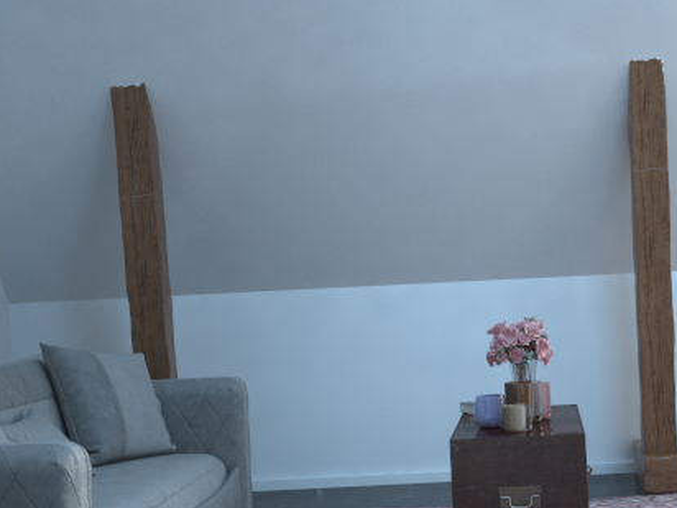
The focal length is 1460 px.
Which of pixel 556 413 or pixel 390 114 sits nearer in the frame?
pixel 556 413

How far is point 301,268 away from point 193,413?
115 cm

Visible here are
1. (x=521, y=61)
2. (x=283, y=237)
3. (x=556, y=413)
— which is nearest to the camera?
(x=556, y=413)

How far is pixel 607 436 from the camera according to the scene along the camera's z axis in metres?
6.89

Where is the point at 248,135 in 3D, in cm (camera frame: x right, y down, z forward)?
(-39, -52, 652)

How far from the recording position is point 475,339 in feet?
22.9

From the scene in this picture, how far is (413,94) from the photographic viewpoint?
20.7 feet

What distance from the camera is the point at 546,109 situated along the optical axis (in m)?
6.30

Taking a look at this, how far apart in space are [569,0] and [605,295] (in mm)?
1599

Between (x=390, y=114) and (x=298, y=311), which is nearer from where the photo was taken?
(x=390, y=114)

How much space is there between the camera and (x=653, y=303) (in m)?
6.25

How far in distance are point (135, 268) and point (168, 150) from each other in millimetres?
546

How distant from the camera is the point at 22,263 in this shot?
7104mm

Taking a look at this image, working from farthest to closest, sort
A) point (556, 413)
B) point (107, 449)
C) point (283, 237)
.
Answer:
point (283, 237), point (107, 449), point (556, 413)

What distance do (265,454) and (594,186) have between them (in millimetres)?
2039

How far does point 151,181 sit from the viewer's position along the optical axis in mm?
6444

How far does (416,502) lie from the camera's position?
6438 millimetres

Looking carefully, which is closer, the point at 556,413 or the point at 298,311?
the point at 556,413

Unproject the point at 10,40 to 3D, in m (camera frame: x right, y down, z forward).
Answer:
(-1.35, -0.89, 6.30)

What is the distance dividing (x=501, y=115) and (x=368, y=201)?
77 centimetres

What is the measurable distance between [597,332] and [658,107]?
50.3 inches

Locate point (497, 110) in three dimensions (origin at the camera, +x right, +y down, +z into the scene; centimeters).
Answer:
(69, -62, 633)

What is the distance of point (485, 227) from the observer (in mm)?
6758
